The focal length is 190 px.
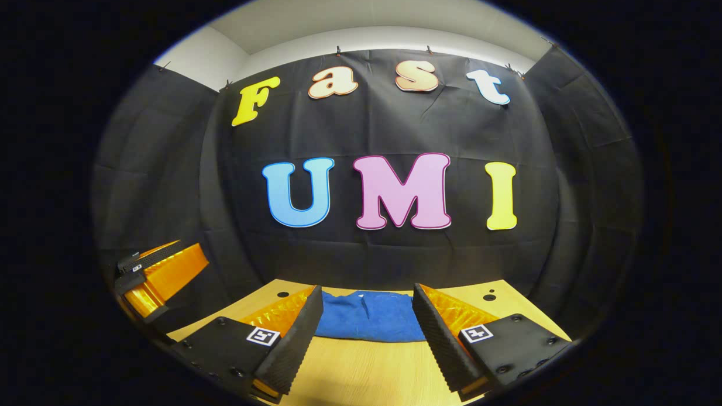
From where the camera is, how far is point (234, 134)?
71.6 cm

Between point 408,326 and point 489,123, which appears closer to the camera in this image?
point 408,326

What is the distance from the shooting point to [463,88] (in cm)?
65.6

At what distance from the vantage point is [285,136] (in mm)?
745

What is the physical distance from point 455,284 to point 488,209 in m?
0.41

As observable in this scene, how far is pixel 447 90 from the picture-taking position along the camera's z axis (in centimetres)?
66.5

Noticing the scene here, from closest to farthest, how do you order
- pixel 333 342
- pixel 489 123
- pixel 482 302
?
pixel 333 342
pixel 482 302
pixel 489 123

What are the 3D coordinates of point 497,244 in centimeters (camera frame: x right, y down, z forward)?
(60.5, 20.6, 65.2)

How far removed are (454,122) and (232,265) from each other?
1.24 m

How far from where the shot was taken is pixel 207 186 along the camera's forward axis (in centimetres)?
65.4

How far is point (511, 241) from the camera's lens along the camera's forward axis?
0.64 metres

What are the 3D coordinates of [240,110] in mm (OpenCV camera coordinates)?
(-628, -554, 715)

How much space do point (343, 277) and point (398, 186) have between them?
509 mm

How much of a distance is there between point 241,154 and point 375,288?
944 millimetres

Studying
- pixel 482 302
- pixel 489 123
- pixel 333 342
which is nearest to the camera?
pixel 333 342

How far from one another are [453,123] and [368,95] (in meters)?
0.39

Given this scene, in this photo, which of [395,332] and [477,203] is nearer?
[395,332]

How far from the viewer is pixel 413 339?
0.39 meters

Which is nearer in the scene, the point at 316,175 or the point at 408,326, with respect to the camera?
the point at 408,326

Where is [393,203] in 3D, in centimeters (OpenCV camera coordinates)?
(12.1, 0.4, 69.2)

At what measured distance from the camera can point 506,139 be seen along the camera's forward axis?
0.64 metres

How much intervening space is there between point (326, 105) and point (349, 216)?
0.56 m

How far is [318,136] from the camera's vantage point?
2.404 ft
